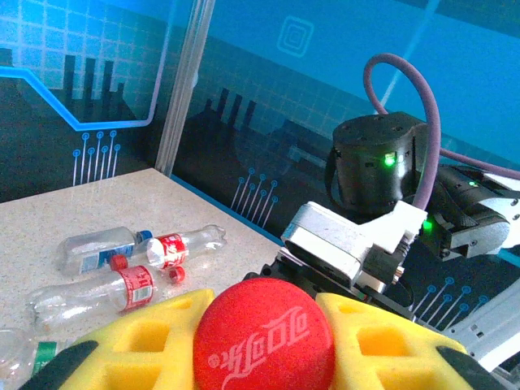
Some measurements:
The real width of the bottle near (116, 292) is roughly 58mm.
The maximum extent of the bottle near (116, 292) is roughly 238mm.
